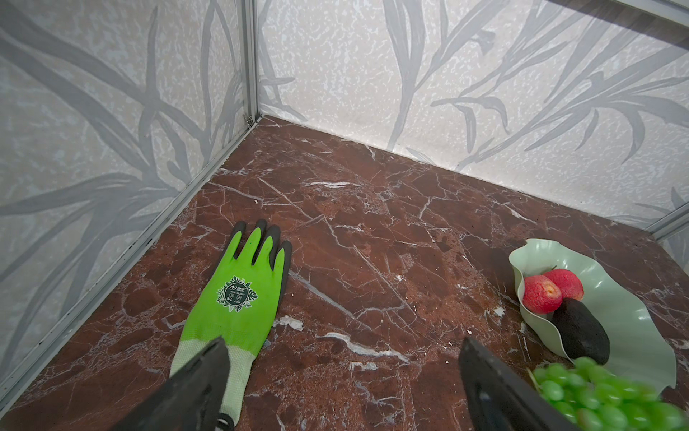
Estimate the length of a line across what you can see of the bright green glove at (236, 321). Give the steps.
True size ≈ 9.2 cm
Edge pixels: (194, 306), (268, 333)
Size in the image = √((268 − 194)² + (333 − 306)²) = 79 px
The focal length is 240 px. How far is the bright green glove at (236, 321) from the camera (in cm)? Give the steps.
Distance = focal length × true size / size in the image = 240 × 9.2 / 79 = 27.9 cm
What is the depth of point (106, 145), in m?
0.31
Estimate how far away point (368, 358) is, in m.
0.31
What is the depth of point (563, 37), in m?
0.48
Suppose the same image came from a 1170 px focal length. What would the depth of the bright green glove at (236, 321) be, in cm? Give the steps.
Distance = focal length × true size / size in the image = 1170 × 9.2 / 79 = 136.3 cm
